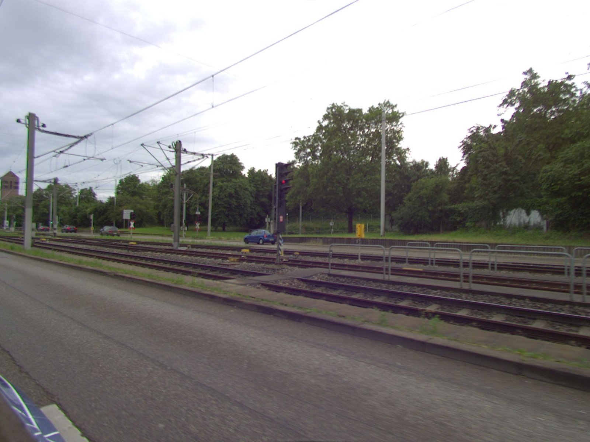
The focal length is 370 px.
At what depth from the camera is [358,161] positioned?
3907cm

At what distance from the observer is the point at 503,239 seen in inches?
931

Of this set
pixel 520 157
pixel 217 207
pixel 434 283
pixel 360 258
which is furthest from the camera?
pixel 217 207

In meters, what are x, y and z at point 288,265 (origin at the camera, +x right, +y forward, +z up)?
(-0.26, 14.73, -1.71)

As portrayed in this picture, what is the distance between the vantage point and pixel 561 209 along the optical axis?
23396mm

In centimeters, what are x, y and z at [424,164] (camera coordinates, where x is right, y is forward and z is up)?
(1398, 3880, 586)

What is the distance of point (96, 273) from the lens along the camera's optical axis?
1162 centimetres

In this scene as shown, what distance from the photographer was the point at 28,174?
71.8ft

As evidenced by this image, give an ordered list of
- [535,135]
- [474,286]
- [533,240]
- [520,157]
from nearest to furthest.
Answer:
[474,286]
[533,240]
[520,157]
[535,135]

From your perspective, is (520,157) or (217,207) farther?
(217,207)

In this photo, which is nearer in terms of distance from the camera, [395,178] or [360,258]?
[360,258]

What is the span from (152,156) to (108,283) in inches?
743

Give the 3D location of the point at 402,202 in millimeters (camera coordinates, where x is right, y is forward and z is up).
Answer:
(11068, 37269, 1900)

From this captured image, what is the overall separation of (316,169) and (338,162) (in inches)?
111

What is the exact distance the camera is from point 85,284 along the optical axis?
975cm

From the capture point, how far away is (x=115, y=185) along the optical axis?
7935 centimetres

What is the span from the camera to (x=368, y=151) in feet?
137

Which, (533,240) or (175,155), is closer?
(533,240)

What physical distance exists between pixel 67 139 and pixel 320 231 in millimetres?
51101

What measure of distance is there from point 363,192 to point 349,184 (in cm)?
182

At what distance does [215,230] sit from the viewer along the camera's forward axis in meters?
70.7

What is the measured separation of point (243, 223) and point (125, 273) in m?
61.1

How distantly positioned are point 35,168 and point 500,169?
3004 centimetres
